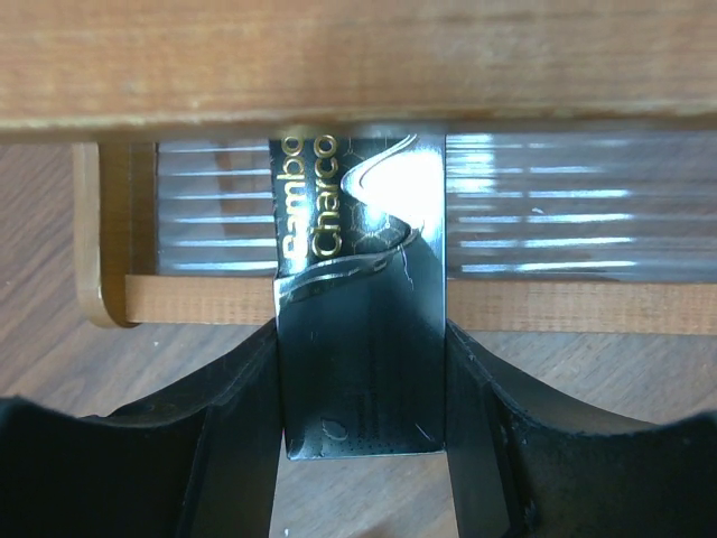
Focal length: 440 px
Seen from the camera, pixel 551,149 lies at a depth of 0.188 metres.
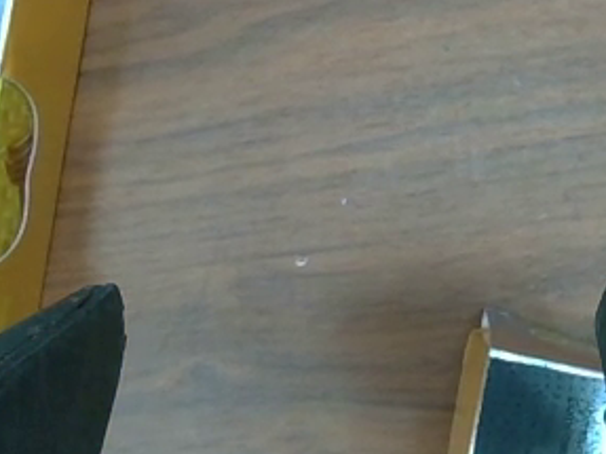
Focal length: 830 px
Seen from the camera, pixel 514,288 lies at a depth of 0.229 metres.
